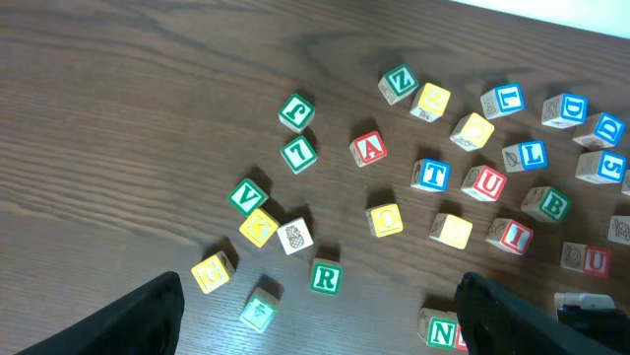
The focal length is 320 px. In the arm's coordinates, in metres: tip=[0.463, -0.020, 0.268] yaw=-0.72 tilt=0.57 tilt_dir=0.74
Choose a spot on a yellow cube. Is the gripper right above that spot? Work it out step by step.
Yellow cube: at (259, 227)
Where the gripper would land: (299, 234)
Error right in the image ≈ -0.042 m
Error up in the image ≈ 0.007 m
Image right, in the arm's axes = (cos(yaw), sin(yaw)) = (cos(-0.72), sin(-0.72)) = (0.752, -0.659)
Image up, in the arm's axes = (-sin(yaw), cos(yaw)) = (0.659, 0.752)
Move = error right × image right + error up × image up = -0.042 × (0.752, -0.659) + 0.007 × (0.659, 0.752) = (-0.027, 0.033) m
New position = tip + move = (0.463, -0.020) + (-0.027, 0.033) = (0.436, 0.013) m
Length of the move = √((-0.027)² + 0.033²) = 0.043 m
Lined up (within 0.02 m)? 0.043 ≥ 0.02, so no
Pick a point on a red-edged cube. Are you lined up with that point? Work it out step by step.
Red-edged cube: at (368, 149)
Where the gripper would land: (299, 234)
Error right in the image ≈ 0.073 m
Error up in the image ≈ 0.092 m
Image right, in the arm's axes = (cos(yaw), sin(yaw)) = (cos(-0.72), sin(-0.72)) = (0.752, -0.659)
Image up, in the arm's axes = (-sin(yaw), cos(yaw)) = (0.659, 0.752)
Move = error right × image right + error up × image up = 0.073 × (0.752, -0.659) + 0.092 × (0.659, 0.752) = (0.116, 0.021) m
New position = tip + move = (0.463, -0.020) + (0.116, 0.021) = (0.579, 0.001) m
Length of the move = √(0.116² + 0.021²) = 0.118 m
Lined up (within 0.02 m)? 0.118 ≥ 0.02, so no
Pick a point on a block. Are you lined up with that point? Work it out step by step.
Block: at (473, 129)
Where the gripper would land: (299, 234)
Error right in the image ≈ 0.192 m
Error up in the image ≈ 0.116 m
Image right, in the arm's axes = (cos(yaw), sin(yaw)) = (cos(-0.72), sin(-0.72)) = (0.752, -0.659)
Image up, in the arm's axes = (-sin(yaw), cos(yaw)) = (0.659, 0.752)
Move = error right × image right + error up × image up = 0.192 × (0.752, -0.659) + 0.116 × (0.659, 0.752) = (0.221, -0.039) m
New position = tip + move = (0.463, -0.020) + (0.221, -0.039) = (0.684, -0.059) m
Length of the move = √(0.221² + (-0.039)²) = 0.224 m
Lined up (within 0.02 m)? 0.224 ≥ 0.02, so no
